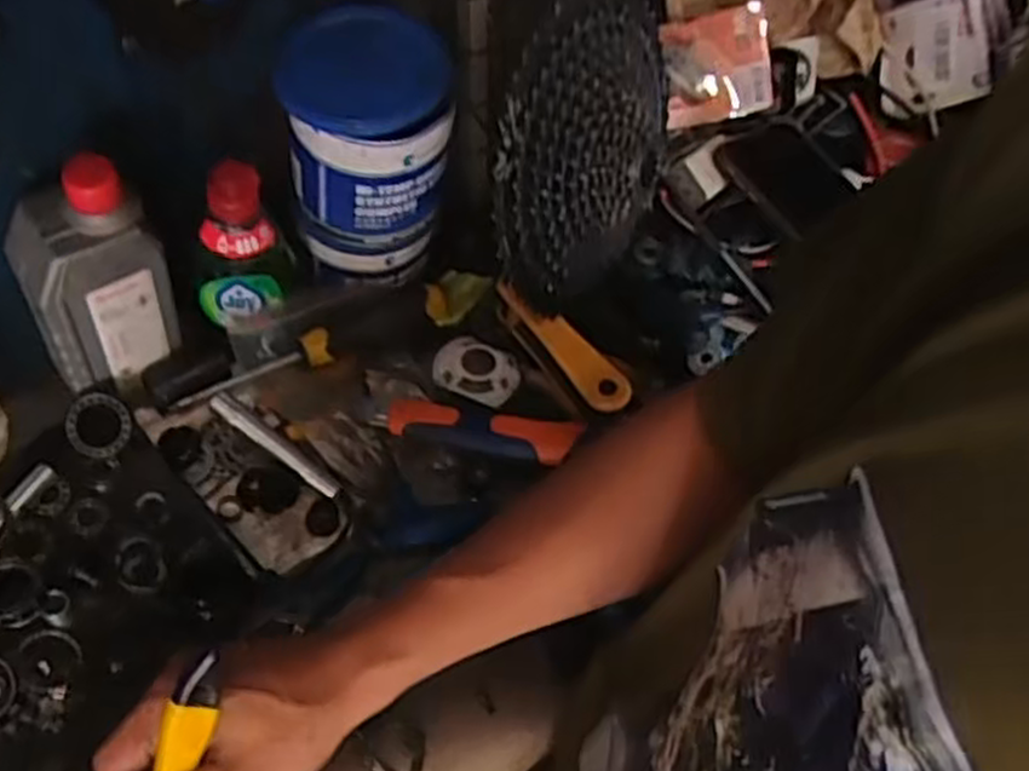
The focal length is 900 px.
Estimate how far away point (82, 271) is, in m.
0.526
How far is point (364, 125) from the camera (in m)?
0.530
